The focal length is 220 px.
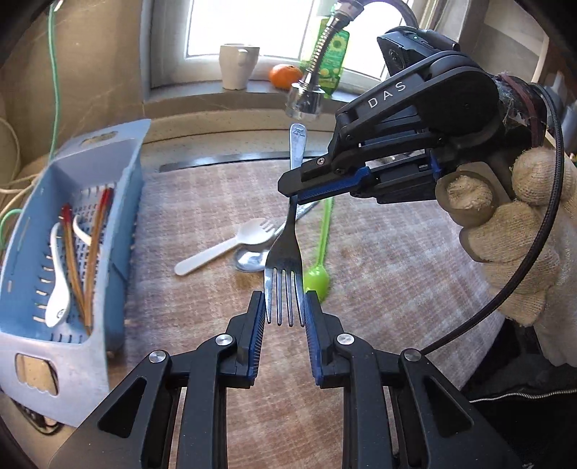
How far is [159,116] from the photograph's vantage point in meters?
0.34

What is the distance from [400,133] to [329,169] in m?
0.05

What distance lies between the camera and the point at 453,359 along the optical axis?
0.18 meters

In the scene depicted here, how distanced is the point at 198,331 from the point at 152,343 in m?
0.04

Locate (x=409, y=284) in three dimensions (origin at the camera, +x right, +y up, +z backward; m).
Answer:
(0.148, -0.053, -0.231)

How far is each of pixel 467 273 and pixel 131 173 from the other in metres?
0.48

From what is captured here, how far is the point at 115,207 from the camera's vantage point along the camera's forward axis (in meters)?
0.16

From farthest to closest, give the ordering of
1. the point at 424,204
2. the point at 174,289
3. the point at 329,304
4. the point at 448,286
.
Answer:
1. the point at 424,204
2. the point at 448,286
3. the point at 329,304
4. the point at 174,289

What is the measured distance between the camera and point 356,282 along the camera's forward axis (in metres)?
0.22

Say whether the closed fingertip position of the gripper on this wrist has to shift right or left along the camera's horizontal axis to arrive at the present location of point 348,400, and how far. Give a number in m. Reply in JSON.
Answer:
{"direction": "right", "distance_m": 0.020}

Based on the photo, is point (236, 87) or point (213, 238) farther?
point (236, 87)

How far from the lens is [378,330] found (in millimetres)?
194

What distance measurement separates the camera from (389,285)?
0.743ft

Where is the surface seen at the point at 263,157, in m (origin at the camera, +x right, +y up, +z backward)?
(-0.038, 0.148, -0.375)

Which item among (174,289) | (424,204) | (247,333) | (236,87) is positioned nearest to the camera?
(247,333)

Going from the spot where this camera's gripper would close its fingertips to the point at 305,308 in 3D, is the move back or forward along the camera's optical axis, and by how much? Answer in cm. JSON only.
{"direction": "back", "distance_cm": 2.4}

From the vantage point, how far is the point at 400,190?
13.7cm

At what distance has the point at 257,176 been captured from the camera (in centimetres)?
29.2

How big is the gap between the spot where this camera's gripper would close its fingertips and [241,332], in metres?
0.05

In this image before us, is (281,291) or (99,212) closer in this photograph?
(281,291)

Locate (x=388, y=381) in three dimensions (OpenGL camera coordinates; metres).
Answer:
(0.037, -0.050, -0.061)

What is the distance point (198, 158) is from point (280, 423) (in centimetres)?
38.9

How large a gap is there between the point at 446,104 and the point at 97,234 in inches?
13.02

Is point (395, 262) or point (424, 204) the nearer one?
point (395, 262)

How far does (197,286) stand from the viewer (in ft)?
0.61

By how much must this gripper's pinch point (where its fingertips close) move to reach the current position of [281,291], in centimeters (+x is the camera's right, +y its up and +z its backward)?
(-0.1, 0.4, 0.0)

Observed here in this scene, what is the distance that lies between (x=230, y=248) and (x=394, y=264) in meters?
0.19
